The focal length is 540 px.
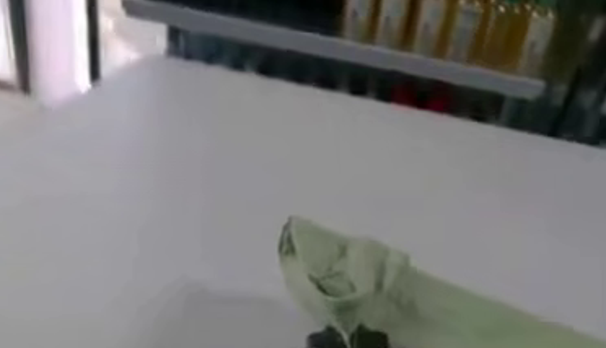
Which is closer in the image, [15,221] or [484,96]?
[15,221]

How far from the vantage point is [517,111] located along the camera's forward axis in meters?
1.28

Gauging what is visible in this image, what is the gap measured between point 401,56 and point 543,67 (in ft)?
0.94

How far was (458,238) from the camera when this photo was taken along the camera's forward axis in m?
0.39

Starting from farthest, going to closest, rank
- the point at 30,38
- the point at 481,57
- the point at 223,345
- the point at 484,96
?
1. the point at 30,38
2. the point at 484,96
3. the point at 481,57
4. the point at 223,345

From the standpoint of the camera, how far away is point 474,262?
1.212 feet

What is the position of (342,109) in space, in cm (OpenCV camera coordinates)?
(4.3, -6.8, 57.9)

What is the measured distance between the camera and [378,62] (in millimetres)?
1112

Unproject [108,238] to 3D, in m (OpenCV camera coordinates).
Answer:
(-0.118, 0.039, 0.327)

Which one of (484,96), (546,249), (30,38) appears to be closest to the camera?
(546,249)

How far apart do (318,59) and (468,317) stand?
110.0cm

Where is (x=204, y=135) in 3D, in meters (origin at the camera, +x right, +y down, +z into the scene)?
(-0.085, -0.033, 0.471)

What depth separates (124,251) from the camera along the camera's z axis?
319mm

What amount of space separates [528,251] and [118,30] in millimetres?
1629

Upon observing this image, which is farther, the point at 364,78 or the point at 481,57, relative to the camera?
the point at 364,78

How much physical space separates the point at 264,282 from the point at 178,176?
0.428ft

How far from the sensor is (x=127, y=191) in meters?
0.38

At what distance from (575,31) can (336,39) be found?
1.496 ft

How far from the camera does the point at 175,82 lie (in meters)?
0.57

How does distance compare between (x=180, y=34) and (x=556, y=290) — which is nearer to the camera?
(x=556, y=290)

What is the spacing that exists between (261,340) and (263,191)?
0.15m

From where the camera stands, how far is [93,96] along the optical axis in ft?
1.65

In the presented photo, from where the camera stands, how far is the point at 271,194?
1.324 feet
